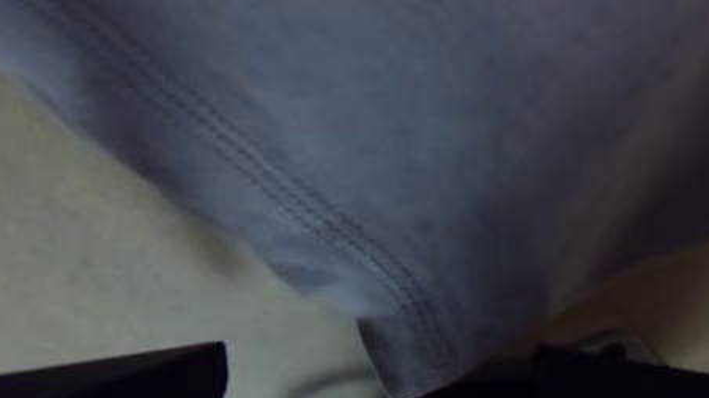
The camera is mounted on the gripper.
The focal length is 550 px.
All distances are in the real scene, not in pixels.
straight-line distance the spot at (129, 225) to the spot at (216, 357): 32 mm
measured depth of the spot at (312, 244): 100 mm
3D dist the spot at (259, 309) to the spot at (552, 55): 85 mm
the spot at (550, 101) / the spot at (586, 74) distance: 7 mm
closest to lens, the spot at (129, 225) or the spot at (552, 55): the spot at (552, 55)
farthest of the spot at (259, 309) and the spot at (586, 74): the spot at (259, 309)
